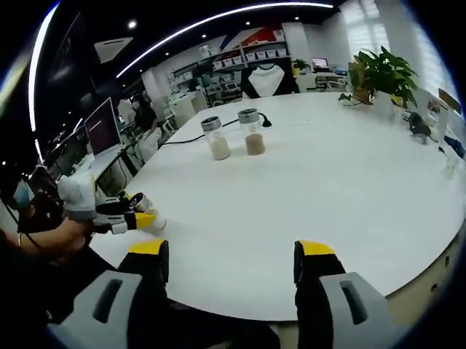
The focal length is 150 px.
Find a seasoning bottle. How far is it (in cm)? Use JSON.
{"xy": [211, 125], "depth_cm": 39.4}
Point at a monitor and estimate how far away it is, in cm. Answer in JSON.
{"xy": [104, 142], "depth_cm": 56.2}
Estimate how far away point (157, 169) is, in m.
0.53
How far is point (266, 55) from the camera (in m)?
3.48
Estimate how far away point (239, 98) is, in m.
4.00
